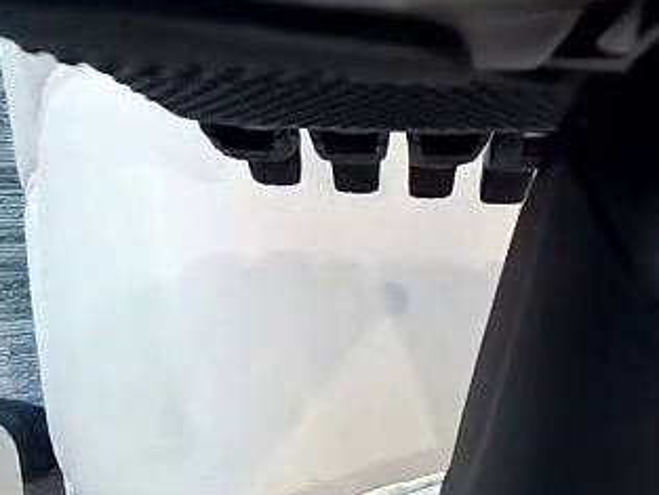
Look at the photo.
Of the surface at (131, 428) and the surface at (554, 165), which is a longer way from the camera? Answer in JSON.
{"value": "surface at (131, 428)"}
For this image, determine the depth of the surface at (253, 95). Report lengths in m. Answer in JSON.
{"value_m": 0.071}
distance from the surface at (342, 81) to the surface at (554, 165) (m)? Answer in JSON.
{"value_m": 0.023}
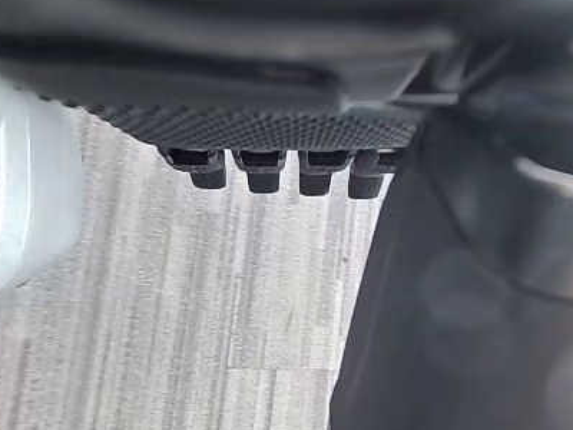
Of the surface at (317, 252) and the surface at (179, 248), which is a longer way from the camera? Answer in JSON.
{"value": "surface at (317, 252)"}
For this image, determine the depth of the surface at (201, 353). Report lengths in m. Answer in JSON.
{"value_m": 0.664}
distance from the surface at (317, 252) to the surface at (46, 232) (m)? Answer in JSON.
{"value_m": 0.655}
